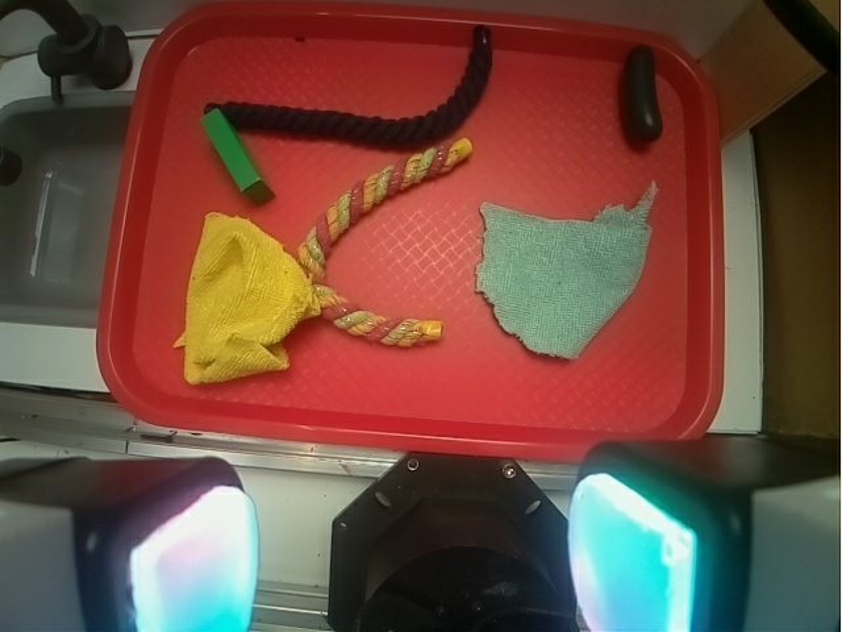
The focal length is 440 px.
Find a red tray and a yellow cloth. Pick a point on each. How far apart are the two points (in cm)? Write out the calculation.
Red tray: at (471, 394), depth ≈ 28.6 cm
Yellow cloth: at (250, 292), depth ≈ 27.5 cm
Gap in the image plane ≈ 15.7 cm
Depth gap = 28.6 - 27.5 = 1.1 cm
Total distance = √(gap in the image plane² + depth gap²) = √(15.7² + 1.1²) = 15.7 cm
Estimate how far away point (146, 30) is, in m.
0.323
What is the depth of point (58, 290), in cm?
31.2
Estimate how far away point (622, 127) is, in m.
0.299
